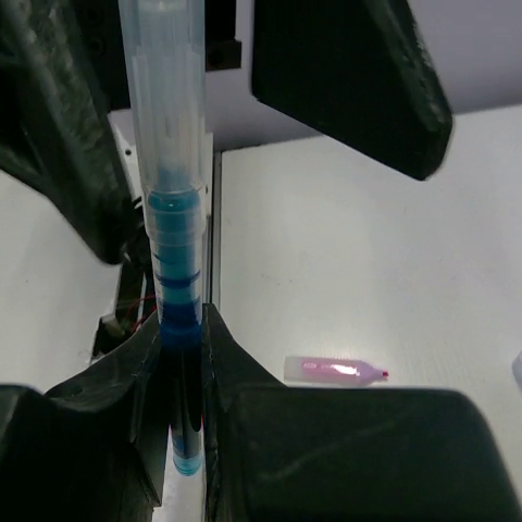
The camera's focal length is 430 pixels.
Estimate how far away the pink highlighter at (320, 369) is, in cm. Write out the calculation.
True size ≈ 10.3 cm
Edge pixels: (284, 367), (387, 375)
Apparent size = √((387 − 284)² + (375 − 367)²) = 103 px
Depth = focal length × true size / apparent size = 430 × 10.3 / 103 = 43.0 cm
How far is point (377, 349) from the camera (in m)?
0.450
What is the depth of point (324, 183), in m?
0.615
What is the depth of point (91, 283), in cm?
60.2
